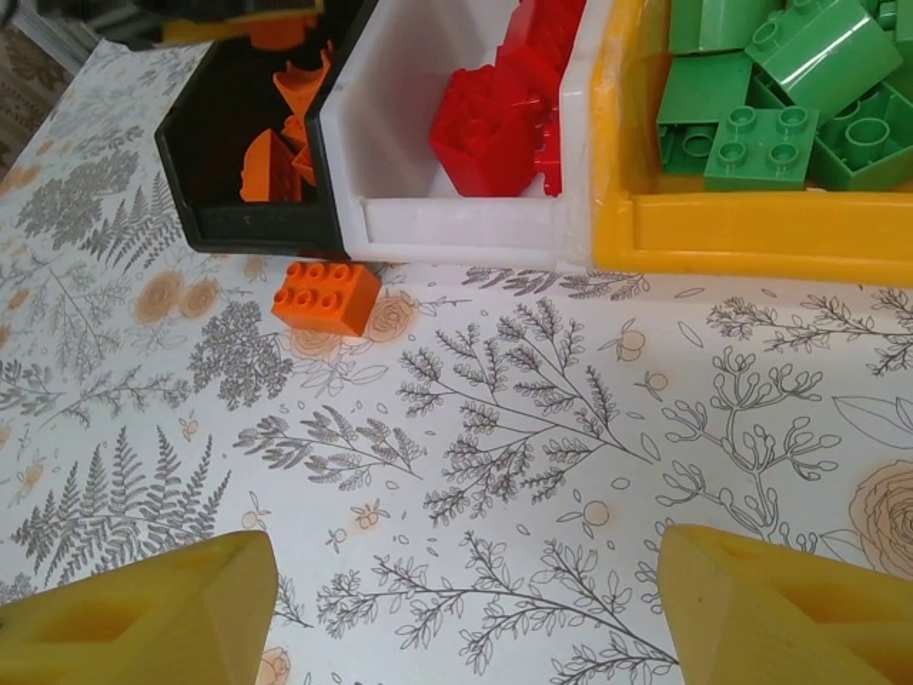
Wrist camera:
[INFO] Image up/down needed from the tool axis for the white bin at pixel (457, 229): Up
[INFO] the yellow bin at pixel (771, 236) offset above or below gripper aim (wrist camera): 27 millimeters up
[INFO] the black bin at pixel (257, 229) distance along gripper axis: 223 millimeters
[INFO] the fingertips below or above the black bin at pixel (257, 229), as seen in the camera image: Below
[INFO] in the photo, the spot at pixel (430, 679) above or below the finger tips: Below
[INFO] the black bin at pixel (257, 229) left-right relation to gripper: Left
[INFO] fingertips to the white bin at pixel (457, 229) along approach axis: 164 millimeters
